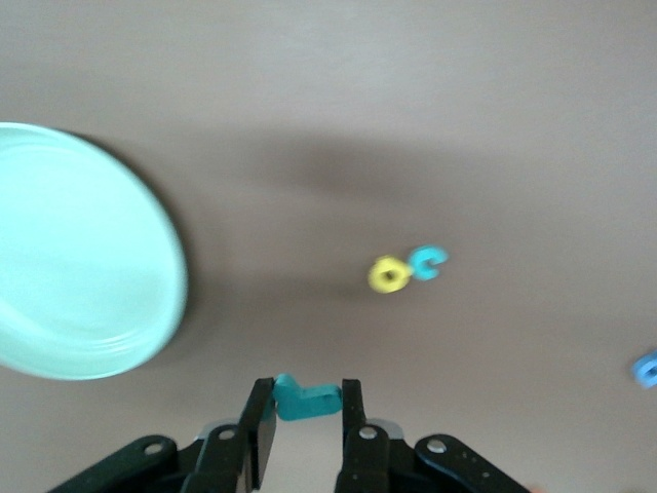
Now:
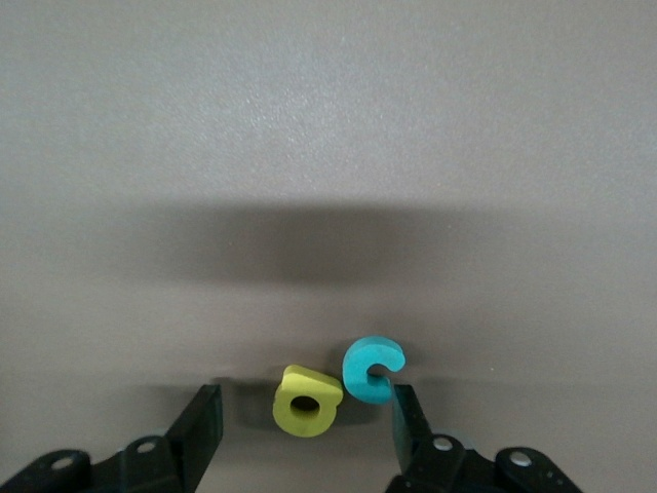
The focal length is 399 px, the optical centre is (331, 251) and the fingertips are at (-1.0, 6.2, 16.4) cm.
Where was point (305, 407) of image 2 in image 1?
[388, 277]
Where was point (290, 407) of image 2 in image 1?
[378, 277]
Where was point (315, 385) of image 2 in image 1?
[396, 265]
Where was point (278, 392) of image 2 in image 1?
[371, 269]
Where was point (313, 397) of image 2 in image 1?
[394, 272]
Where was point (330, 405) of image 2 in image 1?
[404, 275]
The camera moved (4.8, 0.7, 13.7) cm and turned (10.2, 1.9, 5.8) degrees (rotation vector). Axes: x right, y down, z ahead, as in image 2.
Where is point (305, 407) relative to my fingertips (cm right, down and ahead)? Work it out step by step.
Same point in image 1: (388, 277)
Lens distortion: small
Corrected for the turn = (388, 277) rotated by (-10.2, -1.9, -5.8) degrees = (382, 344)
Shift in x = 382 - 305 = 77 px
Pixels from centre = 382 - 331 = 51 px
Depth = (focal length * move right - pixels from centre * move ahead) / shift = (399 * 4.8 - 51 * 13.7) / 77 = (1915.2 - 698.7) / 77 = 1216.5 / 77 = 15.8 cm
Right of the camera = (x - centre x) * depth / focal length = (305 - 331) * 15.8 / 399 = -1.0 cm
Down from the camera = (y - centre y) * depth / focal length = (407 - 251) * 15.8 / 399 = 6.2 cm
Offset = (right, down, depth) - fingertips = (-1.0, 6.2, 15.8) - (-1.0, 6.2, 16.4) = (0.0, 0.0, -0.6) cm
Between the fingers? yes
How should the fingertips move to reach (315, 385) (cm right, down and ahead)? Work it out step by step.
Same point in image 1: (396, 265)
Lens distortion: small
Corrected for the turn = (396, 265) rotated by (-10.2, -1.9, -5.8) degrees = (388, 331)
Shift in x = 388 - 315 = 73 px
Pixels from centre = 388 - 331 = 57 px
Depth = (focal length * move right - pixels from centre * move ahead) / shift = (399 * 4.8 - 57 * 13.7) / 73 = (1915.2 - 780.9) / 73 = 1134.3 / 73 = 15.5 cm
Right of the camera = (x - centre x) * depth / focal length = (315 - 331) * 15.5 / 399 = -0.6 cm
Down from the camera = (y - centre y) * depth / focal length = (385 - 251) * 15.5 / 399 = 5.2 cm
Offset = (right, down, depth) - fingertips = (-0.6, 5.2, 15.5) - (-1.0, 6.2, 16.4) = (0.4, -1.0, -0.9) cm
Between the fingers? yes
